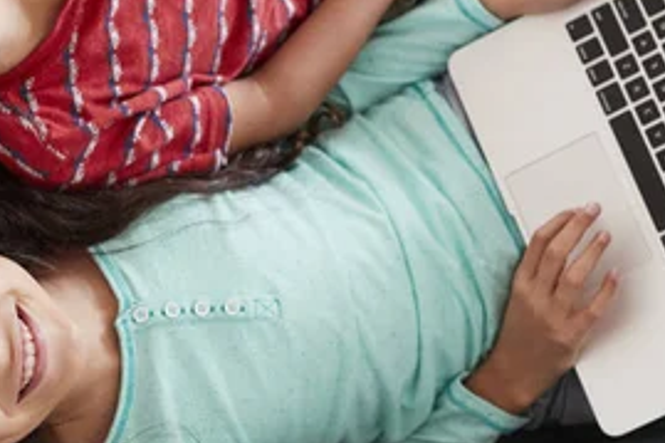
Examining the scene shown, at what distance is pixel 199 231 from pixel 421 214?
218mm

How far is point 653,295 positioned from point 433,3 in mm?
353

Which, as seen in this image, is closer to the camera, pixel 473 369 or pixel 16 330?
pixel 16 330

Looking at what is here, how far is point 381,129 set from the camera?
1.22 meters

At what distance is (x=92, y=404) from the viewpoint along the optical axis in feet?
3.54

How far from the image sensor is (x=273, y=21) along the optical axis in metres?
1.20

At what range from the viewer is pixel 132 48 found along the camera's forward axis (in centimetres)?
112

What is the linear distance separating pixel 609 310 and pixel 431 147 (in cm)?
23

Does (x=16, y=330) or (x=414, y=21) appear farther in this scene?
(x=414, y=21)

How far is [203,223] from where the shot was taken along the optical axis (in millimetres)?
1111

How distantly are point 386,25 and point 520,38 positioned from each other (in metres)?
0.14

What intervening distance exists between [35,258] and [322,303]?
26cm

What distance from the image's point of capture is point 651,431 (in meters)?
1.20

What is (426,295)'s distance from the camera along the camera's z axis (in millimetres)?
1146

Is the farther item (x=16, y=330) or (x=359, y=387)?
(x=359, y=387)

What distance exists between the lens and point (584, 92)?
116 cm

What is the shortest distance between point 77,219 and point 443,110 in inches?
14.9

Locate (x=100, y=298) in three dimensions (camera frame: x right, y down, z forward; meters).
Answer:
(-0.21, 0.07, 1.09)

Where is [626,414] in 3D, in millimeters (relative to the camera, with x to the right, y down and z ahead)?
(263, 172, 1112)

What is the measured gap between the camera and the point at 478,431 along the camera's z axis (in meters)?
1.15

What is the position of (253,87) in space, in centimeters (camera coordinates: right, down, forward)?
(-8, -13, 118)
